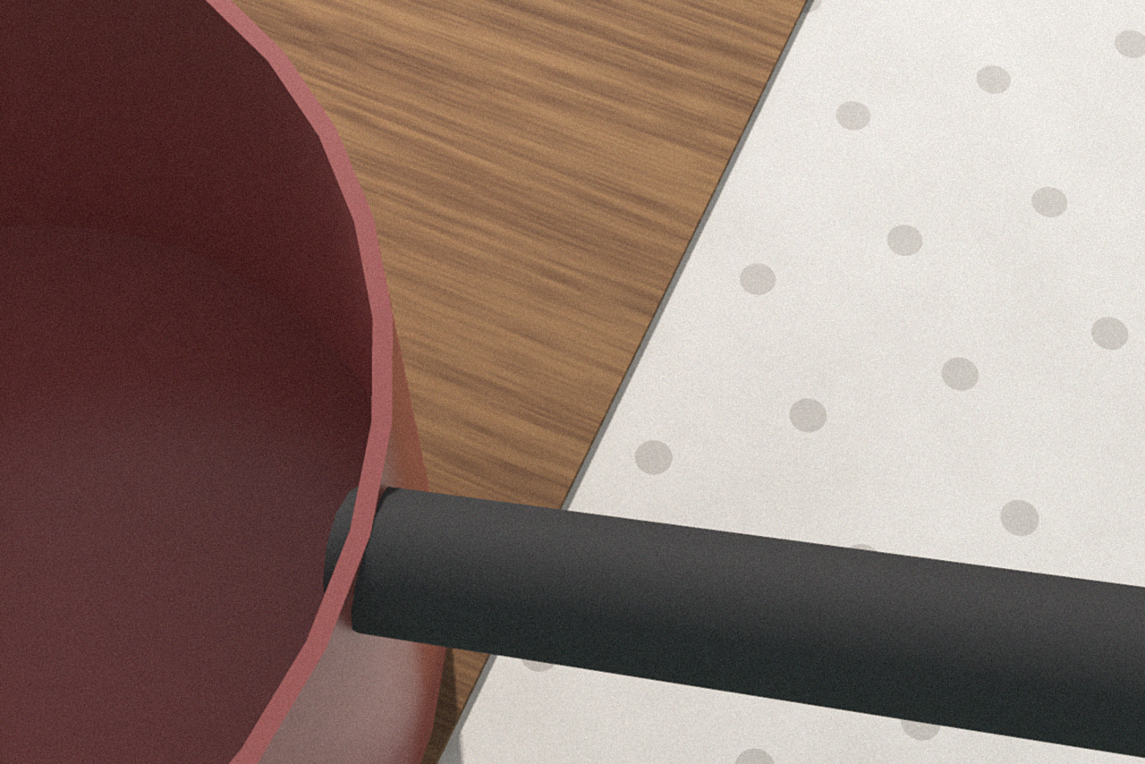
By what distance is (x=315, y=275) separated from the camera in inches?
14.12

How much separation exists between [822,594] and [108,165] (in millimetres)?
205

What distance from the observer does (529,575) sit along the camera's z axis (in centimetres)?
24.6

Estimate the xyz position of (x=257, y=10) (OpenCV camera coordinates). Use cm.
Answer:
(-7.6, -9.0, 43.5)

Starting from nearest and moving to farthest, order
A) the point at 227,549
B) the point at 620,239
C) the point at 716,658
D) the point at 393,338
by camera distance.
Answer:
1. the point at 716,658
2. the point at 393,338
3. the point at 227,549
4. the point at 620,239

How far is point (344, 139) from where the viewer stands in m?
0.418

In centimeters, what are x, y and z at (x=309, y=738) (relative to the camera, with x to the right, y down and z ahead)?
(-3.8, 5.1, 26.0)

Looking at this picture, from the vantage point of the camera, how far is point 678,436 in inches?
15.22

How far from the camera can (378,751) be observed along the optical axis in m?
0.308

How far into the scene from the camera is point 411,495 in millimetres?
260

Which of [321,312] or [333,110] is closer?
[321,312]

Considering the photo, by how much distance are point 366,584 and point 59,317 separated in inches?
6.74

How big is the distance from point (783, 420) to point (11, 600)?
165 mm

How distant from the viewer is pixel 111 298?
39.8cm

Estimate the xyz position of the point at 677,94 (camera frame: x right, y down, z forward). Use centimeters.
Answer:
(2.5, -6.7, 42.1)

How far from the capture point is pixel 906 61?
426 millimetres

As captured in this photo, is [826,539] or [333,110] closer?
[826,539]

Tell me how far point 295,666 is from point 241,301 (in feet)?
0.539

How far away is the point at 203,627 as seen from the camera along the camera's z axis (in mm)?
365

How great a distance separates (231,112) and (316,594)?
0.333ft

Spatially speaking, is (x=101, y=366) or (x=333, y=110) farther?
(x=333, y=110)

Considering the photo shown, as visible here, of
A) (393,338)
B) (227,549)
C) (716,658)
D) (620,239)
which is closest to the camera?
(716,658)

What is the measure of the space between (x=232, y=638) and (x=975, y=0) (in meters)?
0.229
